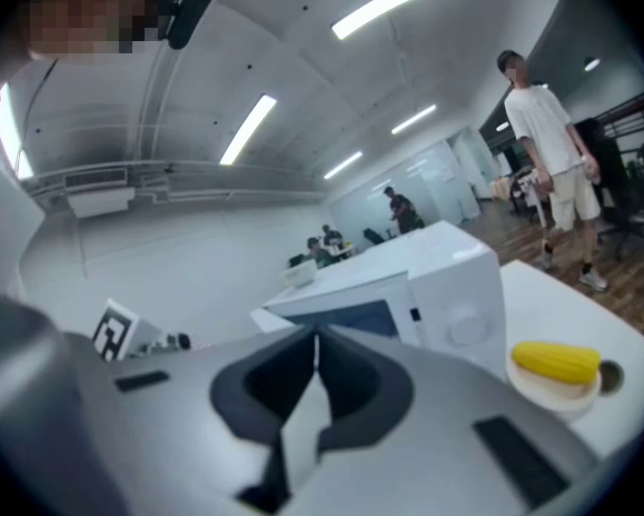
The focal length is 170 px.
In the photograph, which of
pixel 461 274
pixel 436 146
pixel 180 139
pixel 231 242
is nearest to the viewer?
pixel 461 274

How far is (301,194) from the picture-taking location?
176.84 inches

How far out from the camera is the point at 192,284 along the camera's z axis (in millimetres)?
2380

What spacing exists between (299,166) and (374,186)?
2444mm

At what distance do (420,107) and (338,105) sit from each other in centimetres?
261.2

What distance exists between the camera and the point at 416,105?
3134 mm

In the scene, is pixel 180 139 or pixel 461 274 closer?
pixel 461 274

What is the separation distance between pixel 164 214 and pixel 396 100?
5.64 m

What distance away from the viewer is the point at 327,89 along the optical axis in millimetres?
2267

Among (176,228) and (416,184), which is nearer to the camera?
(176,228)

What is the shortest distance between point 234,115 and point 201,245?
236.1 centimetres

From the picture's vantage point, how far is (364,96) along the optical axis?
2.71m

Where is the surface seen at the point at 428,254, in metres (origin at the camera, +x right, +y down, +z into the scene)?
(0.150, -0.003, 0.214)

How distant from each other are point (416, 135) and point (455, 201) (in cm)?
218.3

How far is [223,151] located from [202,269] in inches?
93.62

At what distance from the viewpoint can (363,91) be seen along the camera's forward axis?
2561 mm

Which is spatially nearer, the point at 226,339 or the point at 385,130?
the point at 226,339

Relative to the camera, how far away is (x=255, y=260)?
339.9cm

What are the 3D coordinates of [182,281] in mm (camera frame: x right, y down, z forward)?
(-2276, 436, 2265)

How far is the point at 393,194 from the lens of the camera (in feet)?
10.24

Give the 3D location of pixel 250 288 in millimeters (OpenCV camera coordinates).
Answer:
(-1413, 626, 3166)

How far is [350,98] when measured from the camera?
8.790ft

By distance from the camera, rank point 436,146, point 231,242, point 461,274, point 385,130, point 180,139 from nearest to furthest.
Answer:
point 461,274, point 180,139, point 231,242, point 436,146, point 385,130
